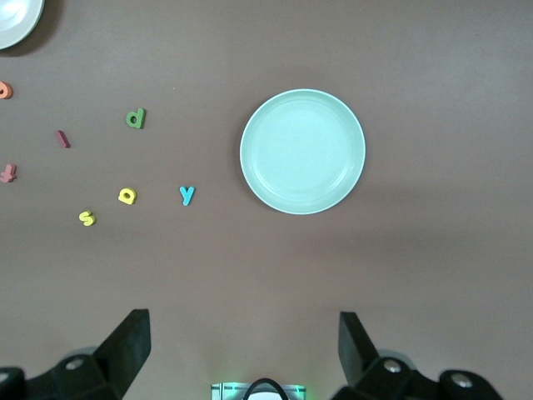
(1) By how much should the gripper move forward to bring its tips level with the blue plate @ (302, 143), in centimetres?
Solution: Around 37.9 cm.
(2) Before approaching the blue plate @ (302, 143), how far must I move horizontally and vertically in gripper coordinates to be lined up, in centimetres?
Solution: Right by 7.0 cm, up by 11.1 cm.
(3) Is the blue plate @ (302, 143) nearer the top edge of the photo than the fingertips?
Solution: Yes.
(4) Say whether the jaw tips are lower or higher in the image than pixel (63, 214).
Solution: Lower.
